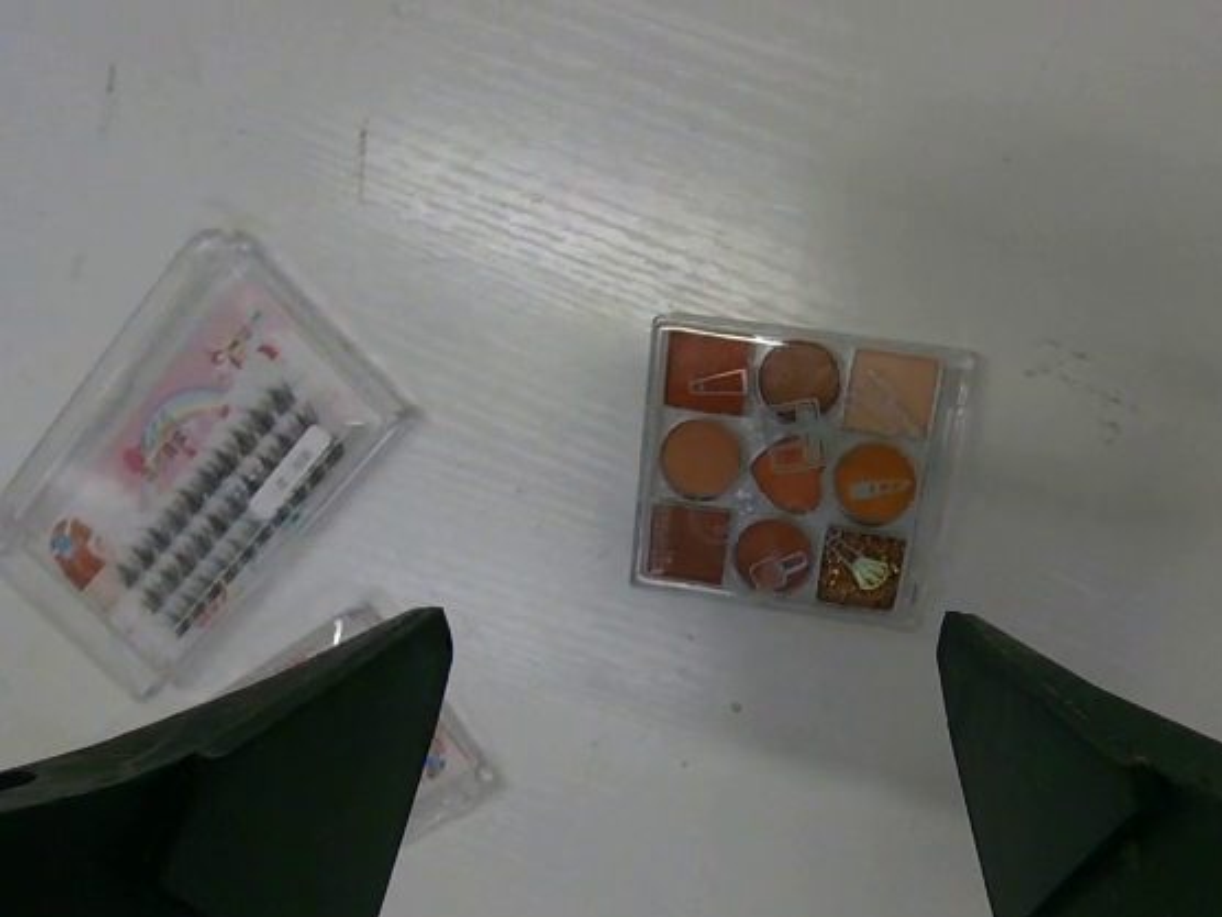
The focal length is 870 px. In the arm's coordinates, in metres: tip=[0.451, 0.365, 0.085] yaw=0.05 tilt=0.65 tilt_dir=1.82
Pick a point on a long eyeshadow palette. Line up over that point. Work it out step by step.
Long eyeshadow palette: at (798, 456)
Spot straight below the gripper: (738, 541)
Error right in the image: about 0.014 m
Error up in the image: about 0.021 m
Image right, in the arm's axes = (cos(yaw), sin(yaw)) = (cos(0.05), sin(0.05)) = (0.999, 0.050)
Image up, in the arm's axes = (-sin(yaw), cos(yaw)) = (-0.050, 0.999)
Move = error right * image right + error up * image up = 0.014 * (0.999, 0.050) + 0.021 * (-0.050, 0.999) = (0.013, 0.022) m
New position = tip + move = (0.451, 0.365) + (0.013, 0.022) = (0.464, 0.387) m
Distance to move = sqrt(0.013^2 + 0.022^2) = 0.026 m
Lined up to begin with (within 0.02 m)? 0.026 >= 0.02, so no
